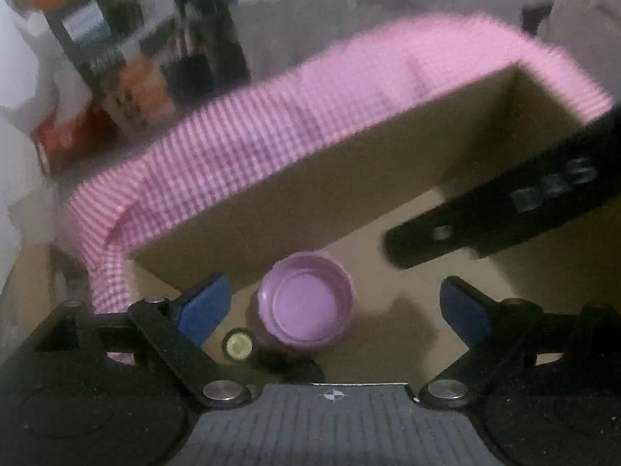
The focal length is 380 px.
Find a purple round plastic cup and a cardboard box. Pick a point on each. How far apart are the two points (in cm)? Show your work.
Purple round plastic cup: pixel (307, 304), depth ≈ 26.9 cm
Cardboard box: pixel (335, 201), depth ≈ 26.8 cm
Offset across the image ≈ 7.8 cm
Depth offset = 26.9 - 26.8 = 0.1 cm
Total distance = √(offset across the image² + depth offset²) = √(7.8² + 0.1²) = 7.8 cm
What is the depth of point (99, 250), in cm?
30.3
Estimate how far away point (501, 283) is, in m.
0.27
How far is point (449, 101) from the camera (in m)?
0.25
